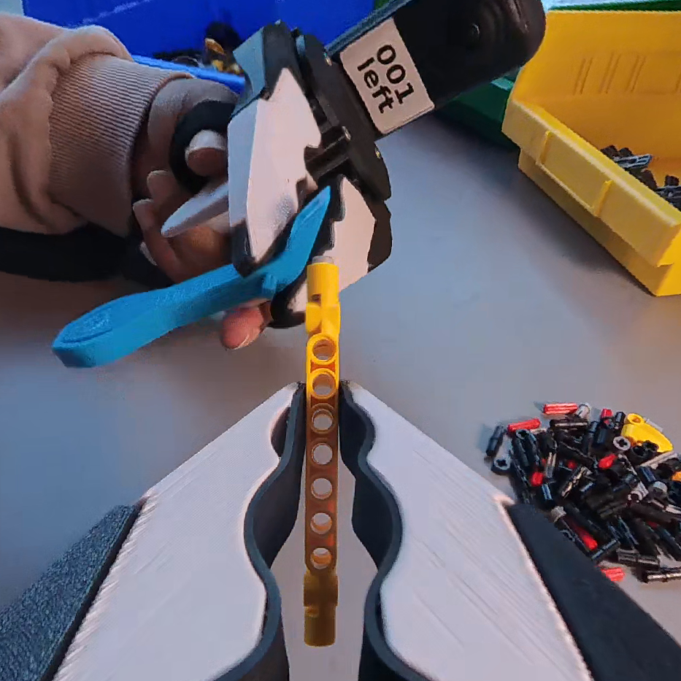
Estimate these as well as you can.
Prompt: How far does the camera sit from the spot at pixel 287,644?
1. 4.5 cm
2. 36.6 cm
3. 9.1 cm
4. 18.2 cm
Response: 4. 18.2 cm

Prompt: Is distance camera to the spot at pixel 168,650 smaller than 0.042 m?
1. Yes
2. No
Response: 2. No

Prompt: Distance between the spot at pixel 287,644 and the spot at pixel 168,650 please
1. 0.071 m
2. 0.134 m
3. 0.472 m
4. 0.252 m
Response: 2. 0.134 m

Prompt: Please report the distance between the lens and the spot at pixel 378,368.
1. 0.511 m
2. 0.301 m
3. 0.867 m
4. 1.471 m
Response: 2. 0.301 m

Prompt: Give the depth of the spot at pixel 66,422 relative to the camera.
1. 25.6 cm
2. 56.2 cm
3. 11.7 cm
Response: 1. 25.6 cm

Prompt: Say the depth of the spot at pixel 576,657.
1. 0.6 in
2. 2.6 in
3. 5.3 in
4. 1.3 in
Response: 2. 2.6 in

